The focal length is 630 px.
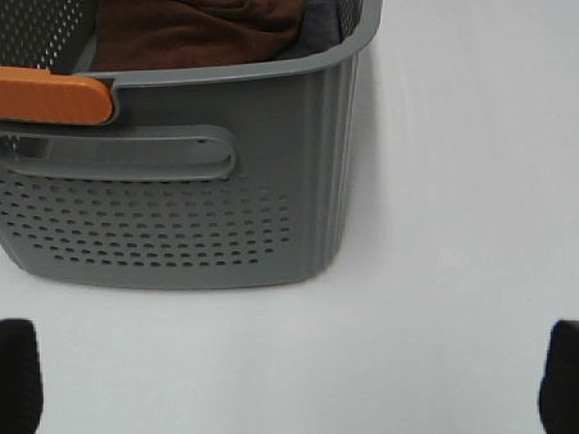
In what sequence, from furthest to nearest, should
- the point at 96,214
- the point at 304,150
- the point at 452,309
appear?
the point at 452,309 → the point at 96,214 → the point at 304,150

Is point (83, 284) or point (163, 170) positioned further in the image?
point (83, 284)

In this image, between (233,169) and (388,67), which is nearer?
(233,169)

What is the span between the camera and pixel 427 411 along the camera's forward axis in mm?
372

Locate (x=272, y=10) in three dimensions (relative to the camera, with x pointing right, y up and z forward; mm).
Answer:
(-15, 175, 534)

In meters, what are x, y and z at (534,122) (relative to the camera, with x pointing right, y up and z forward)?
(0.201, 0.078, 0.517)

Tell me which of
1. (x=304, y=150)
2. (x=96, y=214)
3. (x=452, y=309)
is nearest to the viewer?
(x=304, y=150)

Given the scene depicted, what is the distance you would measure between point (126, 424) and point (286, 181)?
0.17m

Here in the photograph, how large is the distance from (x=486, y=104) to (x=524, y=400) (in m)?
0.26

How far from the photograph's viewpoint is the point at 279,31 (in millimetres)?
541

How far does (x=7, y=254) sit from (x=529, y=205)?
373mm

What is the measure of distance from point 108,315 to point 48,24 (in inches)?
9.89

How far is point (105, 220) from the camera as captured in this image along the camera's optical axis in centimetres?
36.4

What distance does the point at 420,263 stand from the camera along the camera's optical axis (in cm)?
43.5

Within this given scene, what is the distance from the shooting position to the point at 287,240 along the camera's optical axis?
379 millimetres

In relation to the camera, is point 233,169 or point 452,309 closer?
point 233,169

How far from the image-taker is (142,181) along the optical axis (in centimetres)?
32.5

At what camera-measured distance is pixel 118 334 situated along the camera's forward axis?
41.2 centimetres

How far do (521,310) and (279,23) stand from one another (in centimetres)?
30.4

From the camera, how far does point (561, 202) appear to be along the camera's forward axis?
463 millimetres

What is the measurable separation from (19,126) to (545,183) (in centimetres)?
36.4

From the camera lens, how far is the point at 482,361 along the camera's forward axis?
15.31 inches

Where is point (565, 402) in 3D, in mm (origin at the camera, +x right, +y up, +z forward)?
(49, -33, 114)
